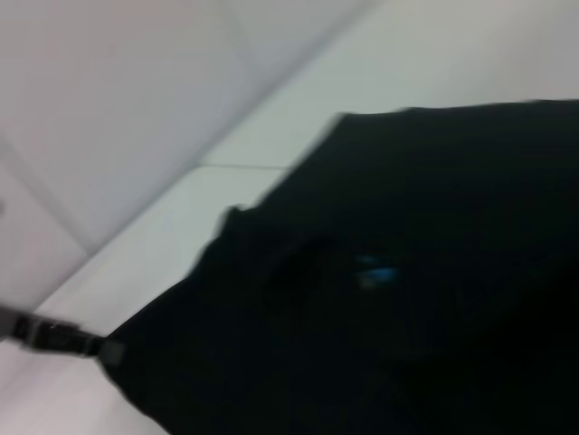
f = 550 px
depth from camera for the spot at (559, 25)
About 64.8 cm from the camera.
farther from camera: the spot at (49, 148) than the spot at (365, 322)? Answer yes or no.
yes
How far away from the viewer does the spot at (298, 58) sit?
Approximately 95.3 cm.
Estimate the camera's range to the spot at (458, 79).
Depth: 66.4 cm.
